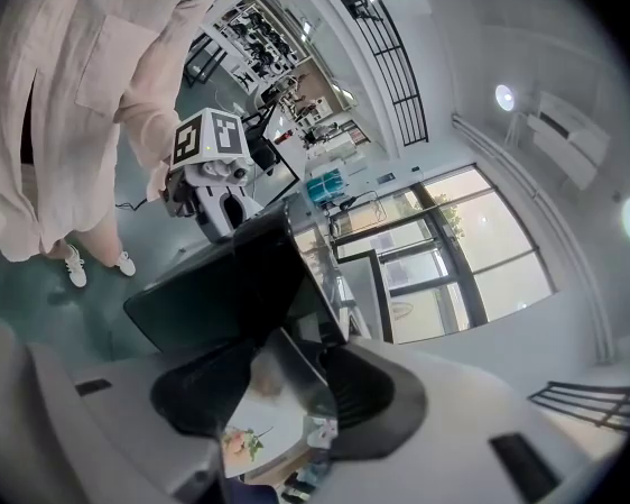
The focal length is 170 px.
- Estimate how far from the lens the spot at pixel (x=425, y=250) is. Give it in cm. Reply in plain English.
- The camera is separated from the spot at pixel (x=425, y=250) by 329.2 cm.
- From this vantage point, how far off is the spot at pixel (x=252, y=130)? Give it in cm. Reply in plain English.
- Along the camera's viewing axis, the spot at pixel (x=252, y=130) is 152.1 cm out.
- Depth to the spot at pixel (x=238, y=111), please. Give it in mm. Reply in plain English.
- The distance from the camera to the spot at pixel (x=238, y=111) is 2236 mm.
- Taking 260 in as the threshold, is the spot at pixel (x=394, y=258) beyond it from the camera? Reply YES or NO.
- NO.
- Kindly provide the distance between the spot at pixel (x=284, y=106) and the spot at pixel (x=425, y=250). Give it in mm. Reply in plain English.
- The Euclidean distance from the spot at pixel (x=284, y=106) to the spot at pixel (x=425, y=250) measures 7226 mm.
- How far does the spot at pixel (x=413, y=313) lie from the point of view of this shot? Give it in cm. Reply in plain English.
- In this image, the depth of the spot at pixel (x=413, y=313) is roughly 292.6 cm.
